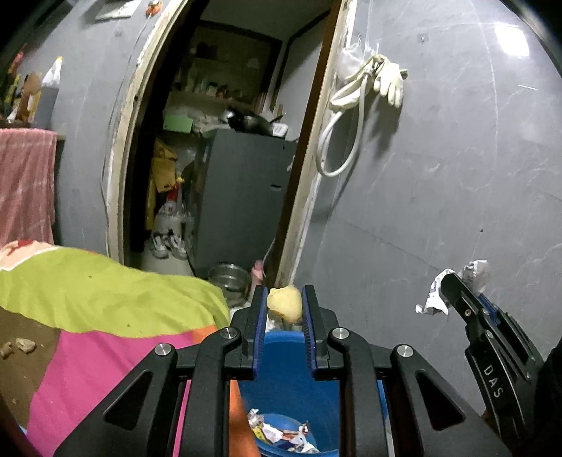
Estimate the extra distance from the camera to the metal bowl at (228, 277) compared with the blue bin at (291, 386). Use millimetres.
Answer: 681 mm
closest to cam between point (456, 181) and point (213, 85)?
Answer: point (456, 181)
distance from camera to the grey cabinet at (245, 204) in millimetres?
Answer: 1118 mm
